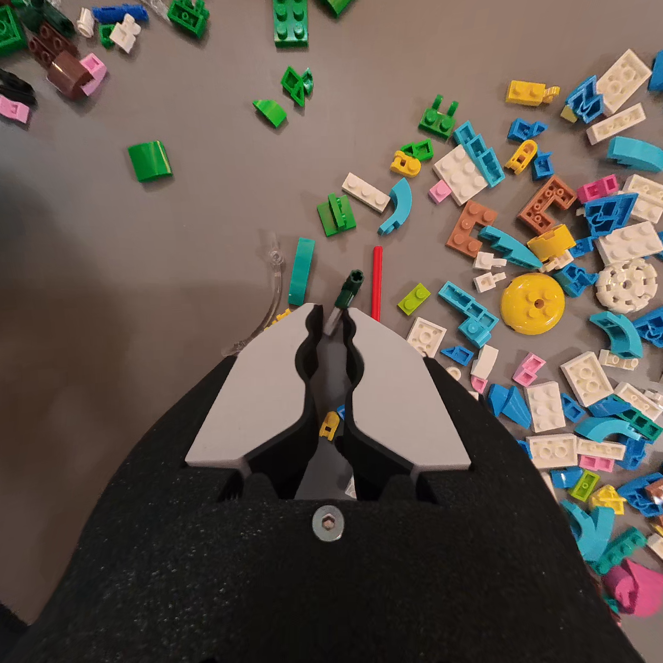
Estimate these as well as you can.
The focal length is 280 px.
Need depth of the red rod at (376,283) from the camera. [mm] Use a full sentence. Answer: From the viewpoint of this photo, the red rod at (376,283) is 140mm away.
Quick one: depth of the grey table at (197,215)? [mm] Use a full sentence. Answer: Measured from the camera, the grey table at (197,215) is 144mm away.
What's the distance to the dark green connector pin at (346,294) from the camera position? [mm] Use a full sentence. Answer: The distance between the lens and the dark green connector pin at (346,294) is 140mm.
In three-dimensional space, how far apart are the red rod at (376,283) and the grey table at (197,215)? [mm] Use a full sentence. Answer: The distance of the red rod at (376,283) from the grey table at (197,215) is about 99mm.
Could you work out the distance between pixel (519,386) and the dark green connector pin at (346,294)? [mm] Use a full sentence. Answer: The real-world distance between pixel (519,386) and the dark green connector pin at (346,294) is approximately 105mm.
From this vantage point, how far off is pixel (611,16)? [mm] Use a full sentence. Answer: The distance from the camera to pixel (611,16) is 133mm.
